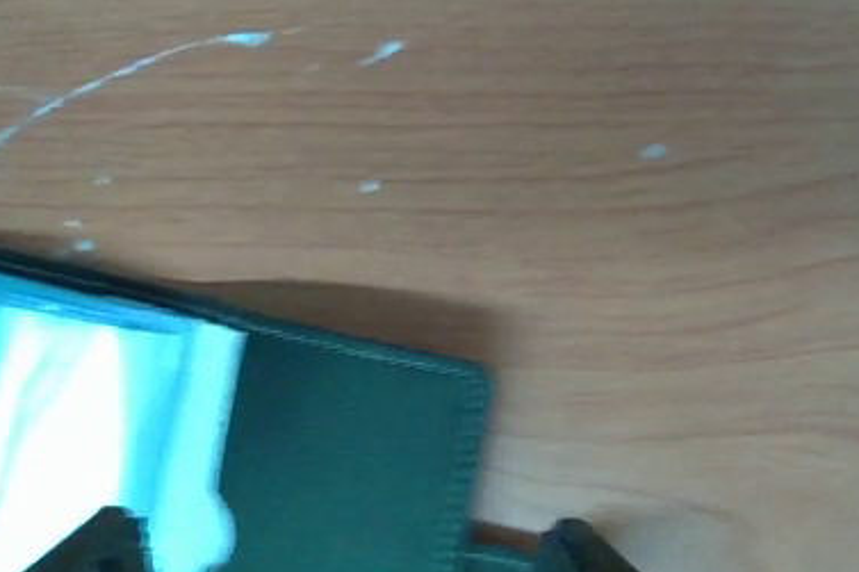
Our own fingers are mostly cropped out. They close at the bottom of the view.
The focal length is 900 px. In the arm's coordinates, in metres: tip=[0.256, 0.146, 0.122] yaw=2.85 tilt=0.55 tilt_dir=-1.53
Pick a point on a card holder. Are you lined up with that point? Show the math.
Card holder: at (349, 440)
Where the gripper would land: (446, 411)
Offset right in the image ≈ -0.022 m
Offset up in the image ≈ -0.008 m
Image right, in the arm's axes = (cos(yaw), sin(yaw)) = (cos(2.85), sin(2.85)) = (-0.958, 0.287)
Image up, in the arm's axes = (-sin(yaw), cos(yaw)) = (-0.287, -0.958)
Move = offset right × image right + offset up × image up = -0.022 × (-0.958, 0.287) + (-0.008) × (-0.287, -0.958) = (0.023, 0.001) m
Goal = tip + move = (0.256, 0.146) + (0.023, 0.001) = (0.279, 0.147) m
Distance to move = √(0.023² + 0.001²) = 0.023 m
Lined up (within 0.02 m)? 0.023 ≥ 0.02, so no
